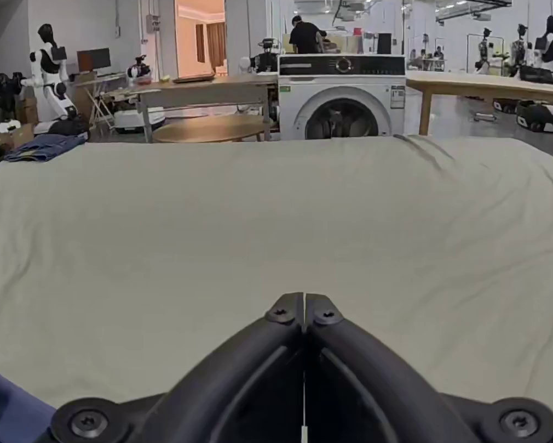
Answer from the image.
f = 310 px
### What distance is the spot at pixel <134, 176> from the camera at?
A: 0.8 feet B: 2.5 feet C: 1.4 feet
B: 2.5 feet

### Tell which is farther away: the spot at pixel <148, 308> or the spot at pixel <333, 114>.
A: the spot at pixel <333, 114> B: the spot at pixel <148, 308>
A: the spot at pixel <333, 114>

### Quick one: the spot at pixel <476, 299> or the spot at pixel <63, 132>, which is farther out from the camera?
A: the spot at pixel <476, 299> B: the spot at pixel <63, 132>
B: the spot at pixel <63, 132>

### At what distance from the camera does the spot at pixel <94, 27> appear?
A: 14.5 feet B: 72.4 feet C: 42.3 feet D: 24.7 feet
A: 14.5 feet

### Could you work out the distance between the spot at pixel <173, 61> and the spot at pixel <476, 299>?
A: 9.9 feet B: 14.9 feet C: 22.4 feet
C: 22.4 feet

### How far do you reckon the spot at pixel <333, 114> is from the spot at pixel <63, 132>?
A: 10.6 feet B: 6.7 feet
A: 10.6 feet

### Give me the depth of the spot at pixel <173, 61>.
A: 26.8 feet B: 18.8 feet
B: 18.8 feet

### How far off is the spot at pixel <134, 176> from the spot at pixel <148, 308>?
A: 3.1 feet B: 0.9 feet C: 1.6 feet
C: 1.6 feet

